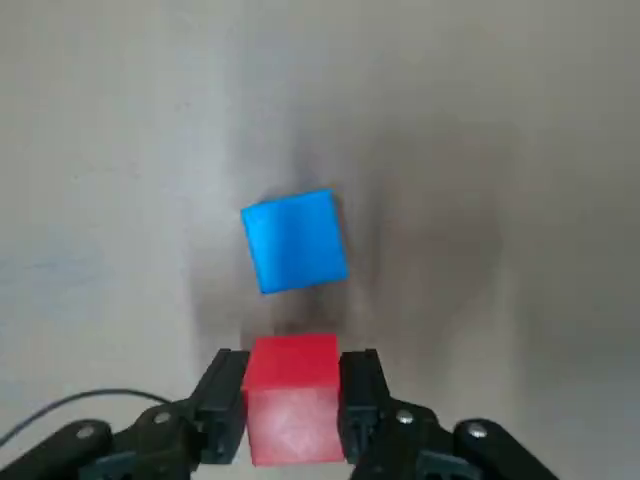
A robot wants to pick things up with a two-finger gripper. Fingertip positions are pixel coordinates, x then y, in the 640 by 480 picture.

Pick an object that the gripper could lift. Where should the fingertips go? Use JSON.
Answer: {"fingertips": [[235, 250], [361, 221]]}

